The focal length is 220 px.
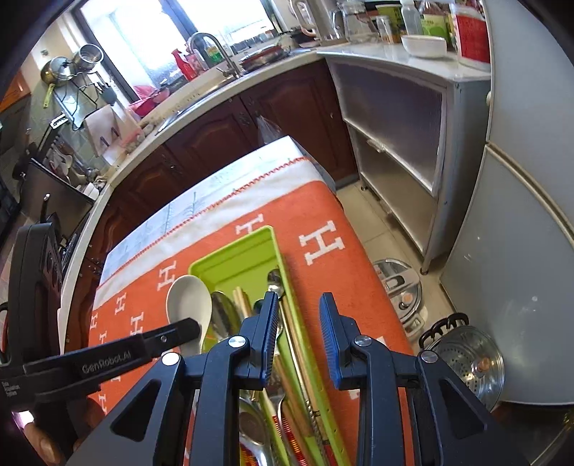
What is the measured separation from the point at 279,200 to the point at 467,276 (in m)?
0.574

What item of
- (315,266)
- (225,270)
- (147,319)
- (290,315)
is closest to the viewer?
(290,315)

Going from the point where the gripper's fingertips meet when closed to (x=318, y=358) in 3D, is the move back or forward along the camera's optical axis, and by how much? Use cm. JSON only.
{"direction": "forward", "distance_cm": 5.6}

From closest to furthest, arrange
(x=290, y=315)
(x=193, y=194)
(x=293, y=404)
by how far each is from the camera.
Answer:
(x=293, y=404) < (x=290, y=315) < (x=193, y=194)

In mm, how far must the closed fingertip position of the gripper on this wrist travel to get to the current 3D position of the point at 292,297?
59

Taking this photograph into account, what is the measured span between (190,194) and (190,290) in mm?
363

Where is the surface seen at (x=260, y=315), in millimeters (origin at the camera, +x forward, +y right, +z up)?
(100, -17, -33)

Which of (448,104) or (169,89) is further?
(169,89)

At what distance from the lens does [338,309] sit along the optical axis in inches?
8.17

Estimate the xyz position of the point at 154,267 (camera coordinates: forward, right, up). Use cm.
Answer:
(35.6, -27.2, -4.3)

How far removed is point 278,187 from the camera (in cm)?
34.2

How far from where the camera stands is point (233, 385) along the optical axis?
0.199ft

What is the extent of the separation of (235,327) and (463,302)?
0.709 meters

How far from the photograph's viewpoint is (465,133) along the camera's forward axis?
1.002 ft

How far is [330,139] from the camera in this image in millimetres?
945

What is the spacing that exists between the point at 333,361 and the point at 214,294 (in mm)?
180

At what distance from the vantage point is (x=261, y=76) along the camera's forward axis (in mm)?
650

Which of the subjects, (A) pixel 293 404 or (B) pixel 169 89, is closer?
(A) pixel 293 404

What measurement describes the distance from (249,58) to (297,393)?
3.830ft

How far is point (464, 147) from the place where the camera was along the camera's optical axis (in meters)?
0.333

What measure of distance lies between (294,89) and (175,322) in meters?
0.906

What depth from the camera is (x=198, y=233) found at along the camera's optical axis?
354 mm

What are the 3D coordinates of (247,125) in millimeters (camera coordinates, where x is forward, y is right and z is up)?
(793, -201, 490)

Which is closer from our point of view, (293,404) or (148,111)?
(293,404)

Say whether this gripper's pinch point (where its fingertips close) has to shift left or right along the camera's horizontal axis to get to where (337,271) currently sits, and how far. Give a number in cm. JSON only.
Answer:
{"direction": "right", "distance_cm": 4.2}

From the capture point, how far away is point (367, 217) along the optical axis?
3.365ft

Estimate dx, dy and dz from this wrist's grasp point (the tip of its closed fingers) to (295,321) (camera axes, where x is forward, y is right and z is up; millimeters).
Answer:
(37, -2, -23)
